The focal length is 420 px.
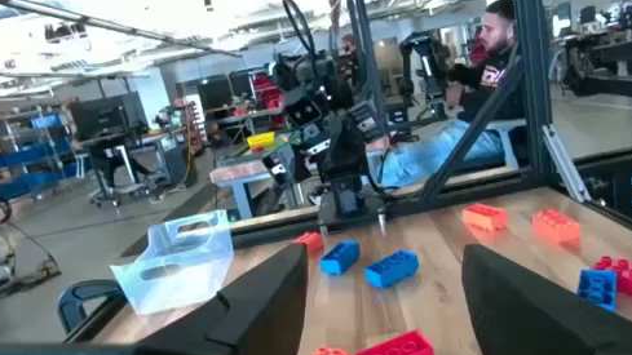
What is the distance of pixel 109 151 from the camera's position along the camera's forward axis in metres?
5.128

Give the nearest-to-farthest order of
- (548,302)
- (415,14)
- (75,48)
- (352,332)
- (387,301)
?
(548,302)
(352,332)
(387,301)
(415,14)
(75,48)

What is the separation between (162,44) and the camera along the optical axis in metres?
4.890

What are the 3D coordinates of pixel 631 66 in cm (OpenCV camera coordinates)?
(58.7, -20.8, 72.9)

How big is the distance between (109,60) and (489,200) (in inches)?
202.30

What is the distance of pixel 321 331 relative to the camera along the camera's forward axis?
46.2 centimetres

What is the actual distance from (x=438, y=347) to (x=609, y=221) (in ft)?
1.132

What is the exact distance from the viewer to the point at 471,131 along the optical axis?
70.9 centimetres

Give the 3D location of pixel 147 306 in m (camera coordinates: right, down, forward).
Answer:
(-0.235, 0.182, 0.604)

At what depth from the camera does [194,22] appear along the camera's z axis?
475.8 centimetres

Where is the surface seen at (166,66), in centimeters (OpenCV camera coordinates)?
(-168.6, -125.8, 496.3)

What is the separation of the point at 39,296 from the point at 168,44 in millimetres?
2888

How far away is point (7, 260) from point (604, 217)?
4.717 meters

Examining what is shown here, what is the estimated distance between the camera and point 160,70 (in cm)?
497.6

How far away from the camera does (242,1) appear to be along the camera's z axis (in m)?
4.693

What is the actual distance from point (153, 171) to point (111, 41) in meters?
1.488

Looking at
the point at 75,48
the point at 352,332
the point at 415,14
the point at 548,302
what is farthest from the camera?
the point at 75,48

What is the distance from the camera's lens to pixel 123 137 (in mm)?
5088

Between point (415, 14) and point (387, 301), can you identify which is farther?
point (415, 14)

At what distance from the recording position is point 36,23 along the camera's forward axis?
4.817 meters

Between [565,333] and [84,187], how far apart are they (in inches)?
232.06

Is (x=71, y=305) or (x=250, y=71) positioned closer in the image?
(x=71, y=305)
